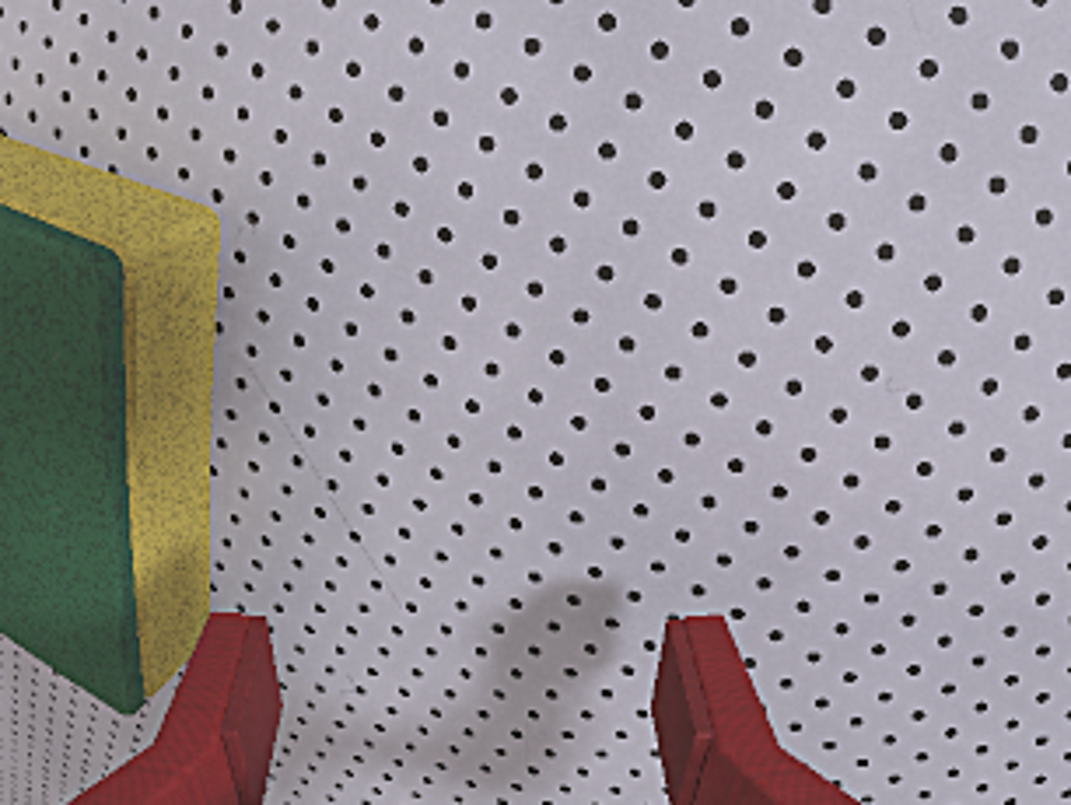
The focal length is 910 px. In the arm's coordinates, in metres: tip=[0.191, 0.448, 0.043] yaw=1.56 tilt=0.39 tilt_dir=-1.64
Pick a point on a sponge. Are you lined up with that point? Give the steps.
Sponge: at (50, 397)
Going straight down, the gripper lands at: (537, 548)
Error right in the image ≈ -0.080 m
Error up in the image ≈ 0.029 m
Image right, in the arm's axes = (cos(yaw), sin(yaw)) = (cos(1.56), sin(1.56)) = (0.011, 1.000)
Image up, in the arm's axes = (-sin(yaw), cos(yaw)) = (-1.000, 0.011)
Move = error right × image right + error up × image up = -0.080 × (0.011, 1.000) + 0.029 × (-1.000, 0.011) = (-0.030, -0.080) m
Goal = tip + move = (0.191, 0.448) + (-0.030, -0.080) = (0.161, 0.368) m
Distance to move = √((-0.030)² + (-0.080)²) = 0.085 m
Lined up (within 0.02 m)? 0.085 ≥ 0.02, so no
